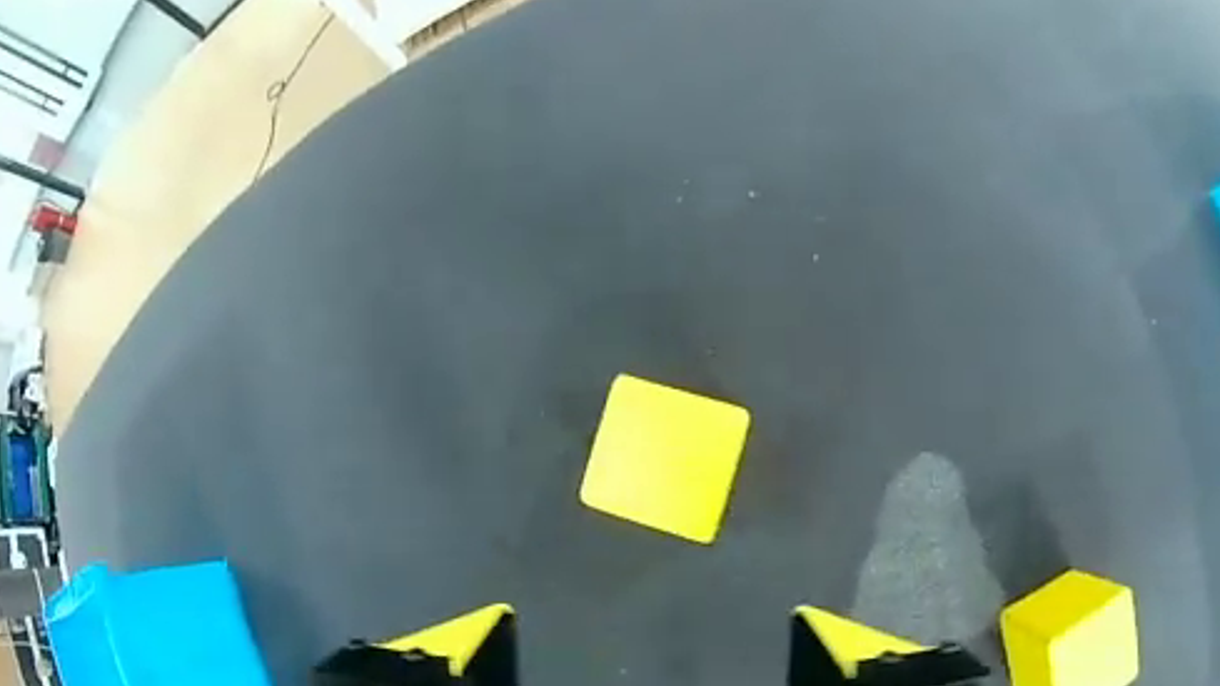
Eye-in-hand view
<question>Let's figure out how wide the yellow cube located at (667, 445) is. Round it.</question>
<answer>3 cm</answer>
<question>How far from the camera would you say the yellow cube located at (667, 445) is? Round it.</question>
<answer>11 cm</answer>
